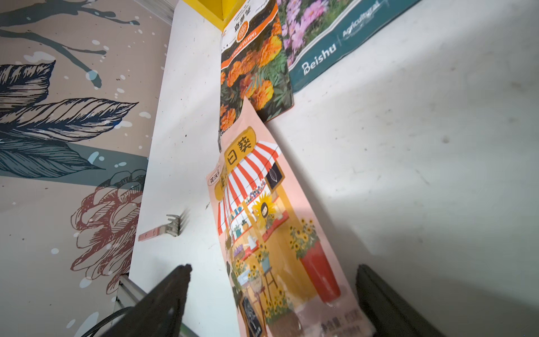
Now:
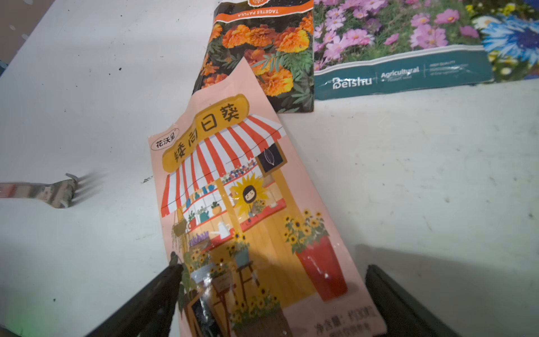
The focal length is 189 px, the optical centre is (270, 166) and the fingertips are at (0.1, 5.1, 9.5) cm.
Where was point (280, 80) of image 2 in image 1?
[264, 92]
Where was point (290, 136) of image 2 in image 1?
[281, 140]
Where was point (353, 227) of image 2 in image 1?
[341, 205]
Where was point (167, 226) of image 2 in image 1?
[222, 242]
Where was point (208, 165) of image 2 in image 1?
[235, 191]
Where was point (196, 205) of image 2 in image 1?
[233, 224]
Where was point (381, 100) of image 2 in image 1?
[351, 60]
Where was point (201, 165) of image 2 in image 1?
[231, 192]
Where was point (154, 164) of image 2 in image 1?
[210, 196]
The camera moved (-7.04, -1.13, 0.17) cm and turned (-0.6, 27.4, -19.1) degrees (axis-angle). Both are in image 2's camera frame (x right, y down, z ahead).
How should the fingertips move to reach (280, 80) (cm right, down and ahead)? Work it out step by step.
In image 1: (264, 92)
Lens distortion: small
With the camera's turn undone = (264, 92) rotated by (0.6, -27.4, 19.1) degrees = (196, 68)
Shift in x = 196 − 280 = -84 px
Pixels from centre = 196 − 270 = -74 px
Depth = (focal length × move right − pixels from centre × move ahead) ÷ shift = (189 × (-7.04) − (-74) × 0.17) ÷ (-84) = (-1330.56 − (-12.58)) ÷ (-84) = -1317.98 ÷ (-84) = 15.7 cm
Right of the camera ≈ 0.9 cm
Down from the camera ≈ -6.7 cm
From the fingertips = (right, down, depth) − fingertips = (0.9, -6.7, 15.7) − (0.1, 5.1, 9.5) = (0.8, -11.8, 6.2) cm
Between the fingers? no
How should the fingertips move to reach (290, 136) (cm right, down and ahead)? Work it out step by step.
In image 1: (281, 140)
Lens distortion: small
With the camera's turn undone = (281, 140) rotated by (0.6, -27.4, 19.1) degrees = (197, 125)
Shift in x = 197 − 290 = -93 px
Pixels from centre = 197 − 270 = -73 px
Depth = (focal length × move right − pixels from centre × move ahead) ÷ shift = (189 × (-7.04) − (-73) × 0.17) ÷ (-93) = (-1330.56 − (-12.41)) ÷ (-93) = -1318.15 ÷ (-93) = 14.2 cm
Right of the camera ≈ 1.5 cm
Down from the camera ≈ -2.1 cm
From the fingertips = (right, down, depth) − fingertips = (1.5, -2.1, 14.2) − (0.1, 5.1, 9.5) = (1.4, -7.2, 4.7) cm
Between the fingers? no
